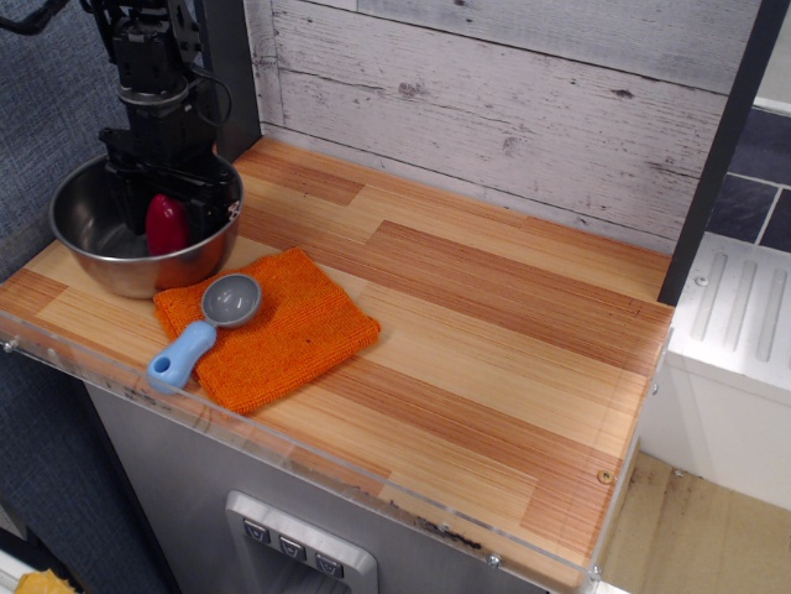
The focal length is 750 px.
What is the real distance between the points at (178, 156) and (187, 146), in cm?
0.9
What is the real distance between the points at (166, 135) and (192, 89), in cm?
3.2
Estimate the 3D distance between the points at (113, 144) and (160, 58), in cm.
8.4
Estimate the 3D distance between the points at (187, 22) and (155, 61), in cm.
2.9
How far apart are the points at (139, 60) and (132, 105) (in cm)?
2.6
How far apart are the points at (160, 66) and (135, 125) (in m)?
0.047
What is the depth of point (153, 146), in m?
0.452
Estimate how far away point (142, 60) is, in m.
0.416
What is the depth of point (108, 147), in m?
0.488
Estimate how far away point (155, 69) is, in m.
0.420
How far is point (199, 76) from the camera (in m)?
0.458
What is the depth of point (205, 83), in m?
0.459
